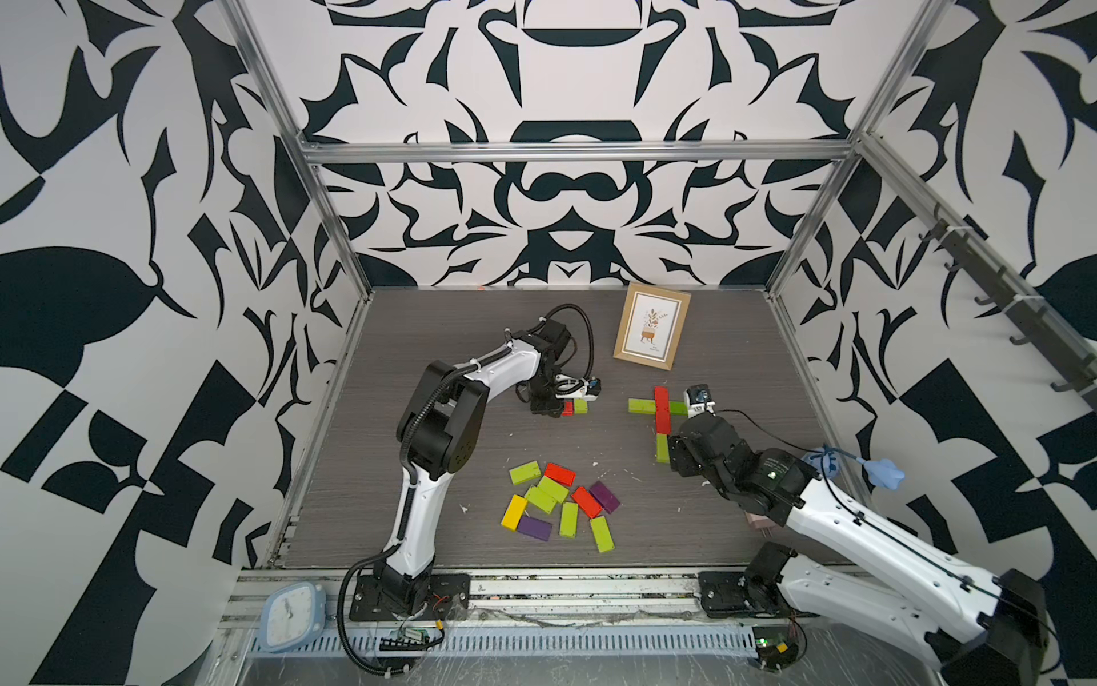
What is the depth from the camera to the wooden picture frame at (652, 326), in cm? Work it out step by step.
Physical span ≈ 18.8 cm
Edge pixels: (643, 364), (660, 289)
Apparent span = sqrt((660 - 643)^2 + (364 - 289)^2) = 77 px
Focal length ≈ 430 px
Depth = focal length * physical span / apparent span = 430 * 18.8 / 77 = 105.0 cm
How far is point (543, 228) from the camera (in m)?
1.124
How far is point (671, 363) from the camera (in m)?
1.044
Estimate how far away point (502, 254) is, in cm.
118.2
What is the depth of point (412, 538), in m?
0.615
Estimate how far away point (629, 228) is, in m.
1.122
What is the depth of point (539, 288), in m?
1.259
